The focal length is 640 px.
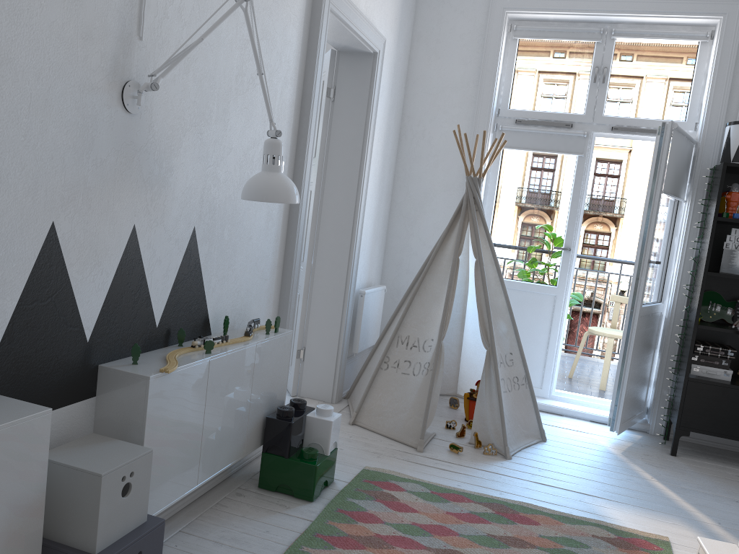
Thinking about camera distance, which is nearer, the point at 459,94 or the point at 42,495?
the point at 42,495

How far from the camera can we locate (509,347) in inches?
143

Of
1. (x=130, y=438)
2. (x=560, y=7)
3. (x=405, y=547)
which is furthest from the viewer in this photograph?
(x=560, y=7)

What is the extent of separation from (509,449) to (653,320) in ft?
4.38

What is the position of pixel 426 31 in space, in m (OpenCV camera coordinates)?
(0.38, -1.70, 4.35)

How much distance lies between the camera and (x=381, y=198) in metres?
4.26

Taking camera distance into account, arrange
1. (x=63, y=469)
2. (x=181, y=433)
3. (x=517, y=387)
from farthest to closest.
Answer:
(x=517, y=387) > (x=181, y=433) > (x=63, y=469)

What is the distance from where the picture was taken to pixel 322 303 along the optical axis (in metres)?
3.81

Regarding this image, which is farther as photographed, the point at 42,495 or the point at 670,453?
the point at 670,453

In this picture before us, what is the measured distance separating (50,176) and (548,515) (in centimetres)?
225

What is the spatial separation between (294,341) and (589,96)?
2.48 m

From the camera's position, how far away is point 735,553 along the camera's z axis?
2.27 metres

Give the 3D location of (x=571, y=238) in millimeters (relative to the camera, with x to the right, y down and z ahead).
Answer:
(1343, -292, 4261)

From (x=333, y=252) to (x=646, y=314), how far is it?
188cm

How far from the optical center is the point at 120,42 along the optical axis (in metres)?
1.74

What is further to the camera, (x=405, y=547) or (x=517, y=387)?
(x=517, y=387)

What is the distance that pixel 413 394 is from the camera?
3433 mm

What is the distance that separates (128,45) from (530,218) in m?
3.13

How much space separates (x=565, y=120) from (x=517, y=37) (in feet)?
2.11

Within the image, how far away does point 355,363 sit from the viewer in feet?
13.8

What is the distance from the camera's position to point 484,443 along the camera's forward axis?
3.46 m

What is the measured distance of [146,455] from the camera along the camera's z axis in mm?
1703

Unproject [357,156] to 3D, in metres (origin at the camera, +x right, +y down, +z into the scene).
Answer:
(-0.07, -0.72, 3.69)
